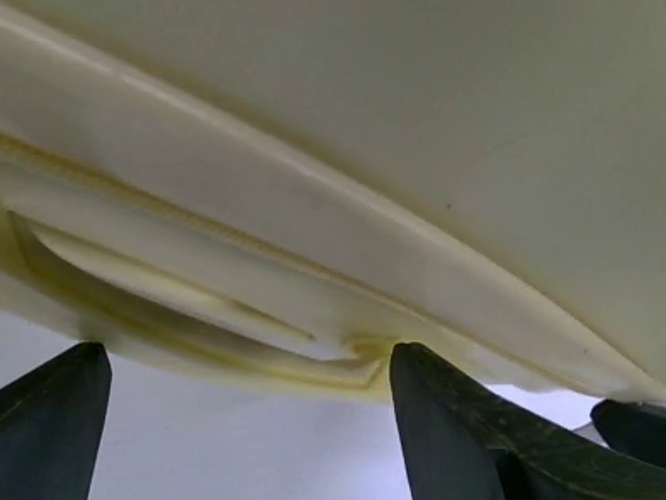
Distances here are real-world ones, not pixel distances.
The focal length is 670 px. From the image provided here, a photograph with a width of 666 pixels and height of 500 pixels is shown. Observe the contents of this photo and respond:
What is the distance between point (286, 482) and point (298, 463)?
0.010m

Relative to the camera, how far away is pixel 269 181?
0.310 ft

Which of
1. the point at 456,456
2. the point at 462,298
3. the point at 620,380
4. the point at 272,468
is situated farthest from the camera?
the point at 272,468

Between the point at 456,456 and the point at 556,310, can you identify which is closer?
the point at 456,456

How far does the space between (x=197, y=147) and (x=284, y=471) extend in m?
0.209

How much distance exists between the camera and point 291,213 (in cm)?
10.2

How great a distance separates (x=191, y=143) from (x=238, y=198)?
1.4 cm

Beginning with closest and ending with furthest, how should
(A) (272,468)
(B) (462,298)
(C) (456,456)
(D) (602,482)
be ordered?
(D) (602,482) < (C) (456,456) < (B) (462,298) < (A) (272,468)

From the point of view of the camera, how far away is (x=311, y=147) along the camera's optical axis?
93mm

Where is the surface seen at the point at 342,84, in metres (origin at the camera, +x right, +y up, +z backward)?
(0.001, 0.020, -0.083)

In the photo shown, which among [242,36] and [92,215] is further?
[92,215]

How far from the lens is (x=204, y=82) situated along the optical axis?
0.081 metres

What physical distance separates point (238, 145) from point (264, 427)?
0.643 ft

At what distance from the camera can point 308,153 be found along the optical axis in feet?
0.308

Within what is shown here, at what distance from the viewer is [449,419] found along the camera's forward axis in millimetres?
101

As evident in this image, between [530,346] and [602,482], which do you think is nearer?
[602,482]

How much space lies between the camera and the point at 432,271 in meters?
0.119

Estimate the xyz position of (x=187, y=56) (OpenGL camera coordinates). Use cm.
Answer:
(-1.7, 2.2, -7.7)

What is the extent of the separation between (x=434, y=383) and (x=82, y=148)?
0.225ft

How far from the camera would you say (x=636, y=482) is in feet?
0.236

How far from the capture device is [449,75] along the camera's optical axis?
0.273 ft

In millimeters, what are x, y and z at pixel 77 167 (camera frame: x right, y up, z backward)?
(-36, 12, -92)

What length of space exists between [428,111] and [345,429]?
0.783 ft
